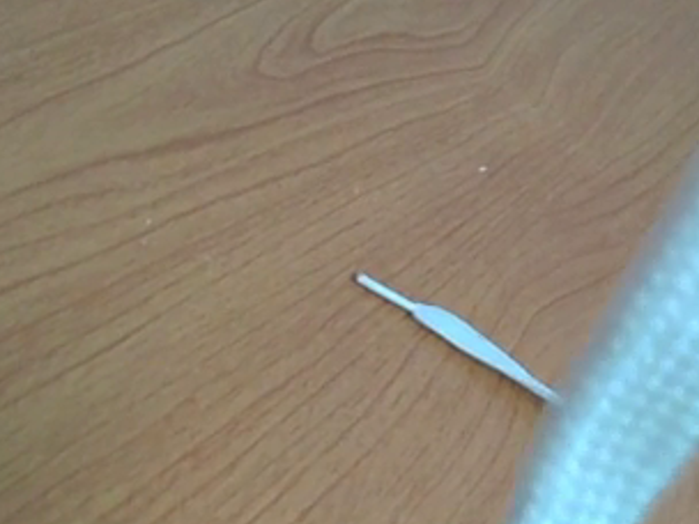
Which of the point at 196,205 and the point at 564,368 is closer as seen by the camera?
the point at 196,205

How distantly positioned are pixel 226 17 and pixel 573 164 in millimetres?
139

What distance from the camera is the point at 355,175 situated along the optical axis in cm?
27.8

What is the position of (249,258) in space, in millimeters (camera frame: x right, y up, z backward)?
(-25, 1, -242)

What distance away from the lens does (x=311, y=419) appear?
224mm

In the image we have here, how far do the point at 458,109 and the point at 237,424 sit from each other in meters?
0.157

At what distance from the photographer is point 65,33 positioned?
0.827 feet

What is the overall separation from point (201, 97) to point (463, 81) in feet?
0.359

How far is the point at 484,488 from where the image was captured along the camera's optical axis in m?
0.237

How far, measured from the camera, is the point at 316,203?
263 mm

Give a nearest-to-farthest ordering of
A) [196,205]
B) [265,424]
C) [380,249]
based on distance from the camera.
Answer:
1. [265,424]
2. [196,205]
3. [380,249]

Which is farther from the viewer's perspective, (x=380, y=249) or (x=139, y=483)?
(x=380, y=249)

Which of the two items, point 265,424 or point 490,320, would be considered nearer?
point 265,424

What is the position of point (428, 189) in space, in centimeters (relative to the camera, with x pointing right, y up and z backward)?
(2.6, 2.3, -29.1)

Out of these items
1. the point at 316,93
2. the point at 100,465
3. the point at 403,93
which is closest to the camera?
the point at 100,465

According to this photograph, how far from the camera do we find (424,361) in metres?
0.252

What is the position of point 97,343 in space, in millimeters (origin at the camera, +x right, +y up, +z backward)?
(-55, -19, -208)

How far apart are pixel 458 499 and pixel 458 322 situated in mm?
56

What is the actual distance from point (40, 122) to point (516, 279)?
0.478 feet

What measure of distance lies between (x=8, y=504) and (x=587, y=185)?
0.236 metres

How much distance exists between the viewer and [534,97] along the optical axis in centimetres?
35.2

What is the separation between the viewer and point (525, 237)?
0.303 meters

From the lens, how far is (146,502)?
0.193 meters
